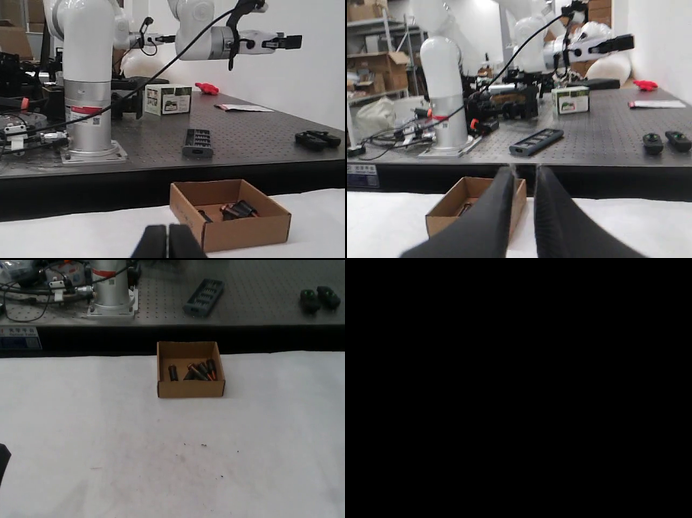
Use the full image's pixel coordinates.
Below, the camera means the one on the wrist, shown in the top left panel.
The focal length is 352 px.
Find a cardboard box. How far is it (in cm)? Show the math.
Location: (249, 232)
Endpoints: (176, 218), (289, 212)
Size in the image = √((289 - 176)² + (218 - 212)²) = 113 px
Real size ≈ 18.2 cm
Depth = focal length · real size / size in the image = 352 · 18.2 / 113 = 56.7 cm
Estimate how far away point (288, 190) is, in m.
0.813
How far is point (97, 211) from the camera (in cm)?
68.5
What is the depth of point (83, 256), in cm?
49.8
